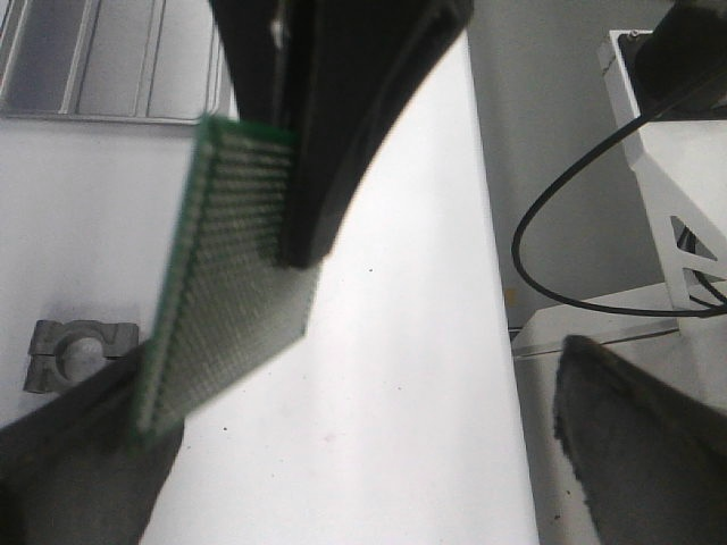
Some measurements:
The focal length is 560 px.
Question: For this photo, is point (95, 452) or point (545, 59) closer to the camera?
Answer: Point (95, 452) is closest.

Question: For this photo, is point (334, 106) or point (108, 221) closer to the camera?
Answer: Point (334, 106) is closest.

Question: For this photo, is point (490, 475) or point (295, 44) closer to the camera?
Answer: Point (295, 44) is closest.

